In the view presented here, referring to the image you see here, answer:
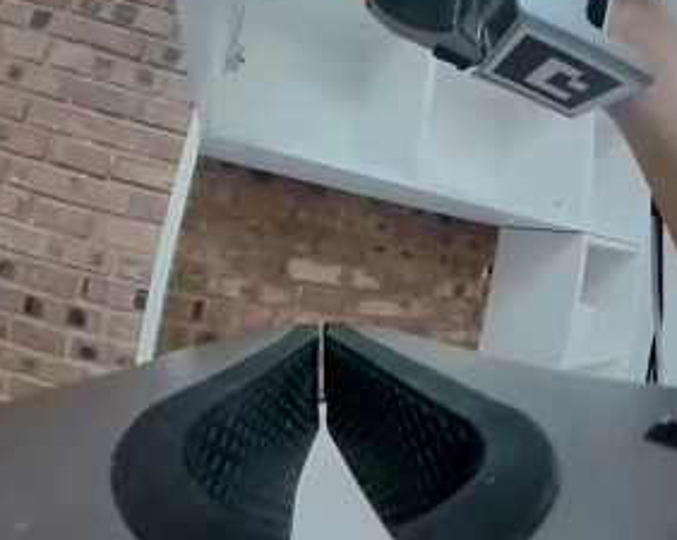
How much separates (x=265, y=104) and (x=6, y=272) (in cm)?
59.0

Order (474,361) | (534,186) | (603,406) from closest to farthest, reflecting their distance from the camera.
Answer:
1. (603,406)
2. (474,361)
3. (534,186)

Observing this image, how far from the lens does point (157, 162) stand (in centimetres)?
61.2

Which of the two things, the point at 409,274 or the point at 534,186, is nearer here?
the point at 534,186

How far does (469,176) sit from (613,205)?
414mm

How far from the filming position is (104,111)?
55.2 cm

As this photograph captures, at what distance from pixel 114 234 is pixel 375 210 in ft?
1.775

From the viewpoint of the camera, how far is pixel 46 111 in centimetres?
50.9

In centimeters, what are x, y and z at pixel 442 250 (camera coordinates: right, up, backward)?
(25.9, 4.1, -90.2)

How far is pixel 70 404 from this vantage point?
0.068 metres

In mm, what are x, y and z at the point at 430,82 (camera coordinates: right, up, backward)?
(129, 245, -434)

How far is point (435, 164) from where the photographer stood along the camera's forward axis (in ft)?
2.475

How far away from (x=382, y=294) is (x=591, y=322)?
0.526m

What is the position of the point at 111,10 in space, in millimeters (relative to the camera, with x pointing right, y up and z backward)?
(-452, 475, -503)

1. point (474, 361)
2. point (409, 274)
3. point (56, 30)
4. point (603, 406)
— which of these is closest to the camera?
point (603, 406)

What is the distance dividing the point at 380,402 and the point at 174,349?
2.293ft

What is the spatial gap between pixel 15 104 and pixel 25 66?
7.8 cm

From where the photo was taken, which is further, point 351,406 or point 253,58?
point 253,58

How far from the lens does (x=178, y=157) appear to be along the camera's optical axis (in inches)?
24.61

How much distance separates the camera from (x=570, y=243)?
67.0 centimetres

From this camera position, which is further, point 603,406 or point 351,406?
point 351,406

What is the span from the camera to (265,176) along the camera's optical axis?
69.0 cm

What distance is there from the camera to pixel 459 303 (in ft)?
3.143
